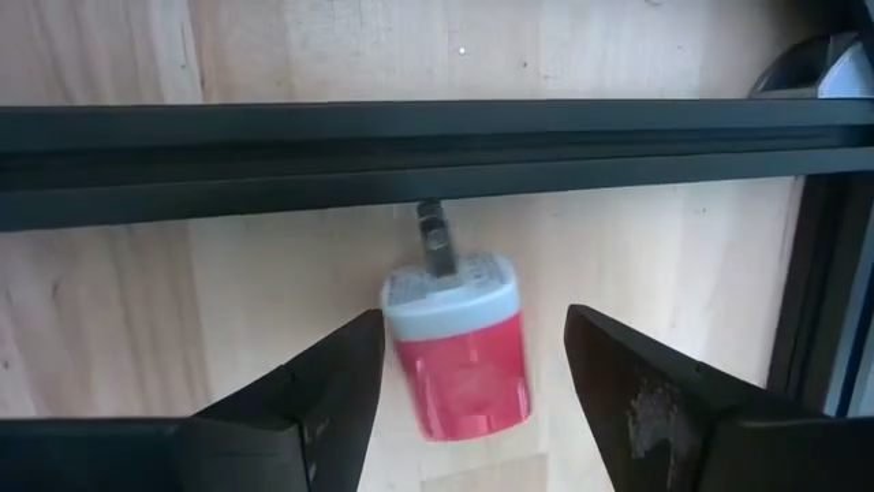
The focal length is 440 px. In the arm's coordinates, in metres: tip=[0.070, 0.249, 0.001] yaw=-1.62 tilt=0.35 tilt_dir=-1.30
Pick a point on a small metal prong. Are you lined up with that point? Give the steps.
Small metal prong: pixel (437, 242)
Where the gripper would land: (480, 327)
Offset right in the picture ≈ -0.011 m
Offset up in the picture ≈ 0.022 m
Picture right, in the arm's axes = (cos(yaw), sin(yaw)) = (cos(-1.62), sin(-1.62)) = (-0.049, -0.999)
Picture up, in the arm's axes = (-sin(yaw), cos(yaw)) = (0.999, -0.049)
Move = offset right × picture right + offset up × picture up = -0.011 × (-0.049, -0.999) + 0.022 × (0.999, -0.049) = (0.023, 0.010) m
New position = tip + move = (0.070, 0.249) + (0.023, 0.010) = (0.093, 0.259) m
Distance to move = √(0.023² + 0.010²) = 0.025 m
Lined up (within 0.02 m)? 0.025 ≥ 0.02, so no
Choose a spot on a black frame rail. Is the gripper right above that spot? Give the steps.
Black frame rail: pixel (437, 144)
Where the gripper would land: (480, 327)
Offset right in the picture ≈ -0.011 m
Offset up in the picture ≈ 0.044 m
Picture right, in the arm's axes = (cos(yaw), sin(yaw)) = (cos(-1.62), sin(-1.62)) = (-0.049, -0.999)
Picture up, in the arm's axes = (-sin(yaw), cos(yaw)) = (0.999, -0.049)
Move = offset right × picture right + offset up × picture up = -0.011 × (-0.049, -0.999) + 0.044 × (0.999, -0.049) = (0.044, 0.009) m
New position = tip + move = (0.070, 0.249) + (0.044, 0.009) = (0.114, 0.258) m
Distance to move = √(0.044² + 0.009²) = 0.045 m
Lined up (within 0.02 m)? 0.045 ≥ 0.02, so no
